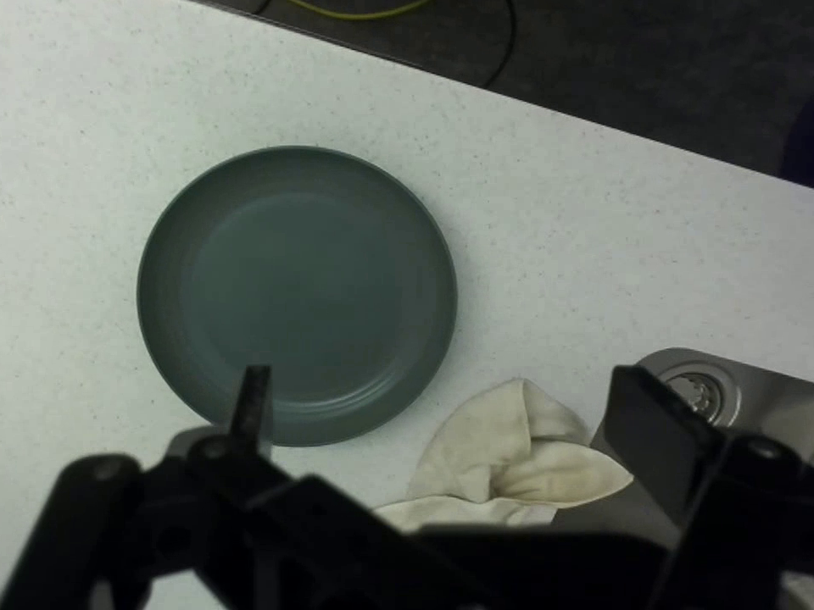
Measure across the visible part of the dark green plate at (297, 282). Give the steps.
Physical size ≈ 25.1 cm
Edges: (147, 241), (447, 346)
Size in pixels = √((447 − 147)² + (346 − 241)²) = 318 px
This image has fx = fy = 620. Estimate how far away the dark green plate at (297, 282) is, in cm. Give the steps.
Depth = focal length × physical size ÷ size in pixels = 620 × 25.1 ÷ 318 = 48.9 cm
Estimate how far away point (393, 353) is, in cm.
52.8
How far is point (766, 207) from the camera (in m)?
0.49
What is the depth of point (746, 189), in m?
0.49
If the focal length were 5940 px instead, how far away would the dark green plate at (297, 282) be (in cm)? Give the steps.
Depth = focal length × physical size ÷ size in pixels = 5940 × 25.1 ÷ 318 = 468.8 cm
